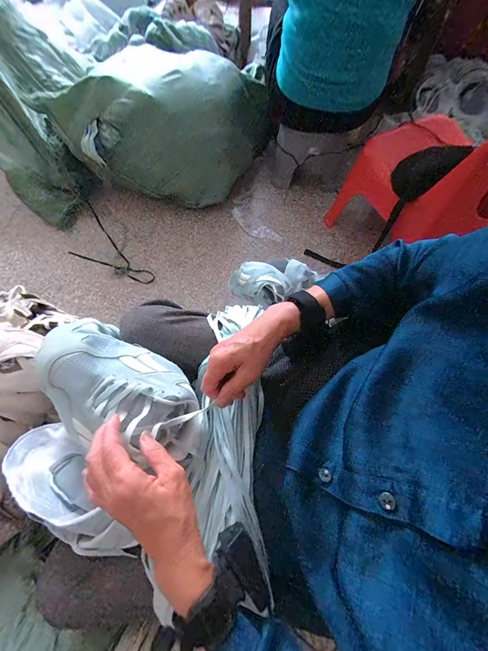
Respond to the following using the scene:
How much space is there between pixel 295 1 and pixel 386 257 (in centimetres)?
84.5

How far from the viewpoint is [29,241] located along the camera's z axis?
109.7 cm

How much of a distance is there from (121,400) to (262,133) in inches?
43.33

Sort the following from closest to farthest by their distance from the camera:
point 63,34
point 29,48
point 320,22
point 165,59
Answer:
point 320,22, point 165,59, point 29,48, point 63,34

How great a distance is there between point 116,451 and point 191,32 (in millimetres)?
1593

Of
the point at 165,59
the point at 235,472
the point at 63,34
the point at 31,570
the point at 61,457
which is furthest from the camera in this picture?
the point at 63,34

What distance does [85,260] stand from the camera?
3.467 ft

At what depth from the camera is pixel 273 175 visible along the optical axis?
1122 mm

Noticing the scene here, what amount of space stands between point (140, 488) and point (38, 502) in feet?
0.79

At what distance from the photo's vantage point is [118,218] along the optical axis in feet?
3.70

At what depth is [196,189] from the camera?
107.4 cm

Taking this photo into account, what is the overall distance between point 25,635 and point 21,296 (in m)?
0.65

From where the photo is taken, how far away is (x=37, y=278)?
1.04 meters

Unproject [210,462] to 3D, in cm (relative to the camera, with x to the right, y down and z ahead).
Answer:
(-4.8, 19.5, 40.1)

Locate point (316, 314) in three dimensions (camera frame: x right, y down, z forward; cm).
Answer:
(9.2, -1.4, 36.1)

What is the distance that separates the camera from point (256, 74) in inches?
44.59

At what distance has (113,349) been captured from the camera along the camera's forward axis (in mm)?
404

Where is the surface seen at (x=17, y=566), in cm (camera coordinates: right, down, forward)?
(-43.6, 46.3, 54.5)

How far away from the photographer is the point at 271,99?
1040 millimetres

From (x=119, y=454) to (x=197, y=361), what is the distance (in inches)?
8.34

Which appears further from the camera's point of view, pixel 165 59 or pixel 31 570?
pixel 165 59

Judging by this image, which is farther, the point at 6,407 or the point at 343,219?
the point at 343,219
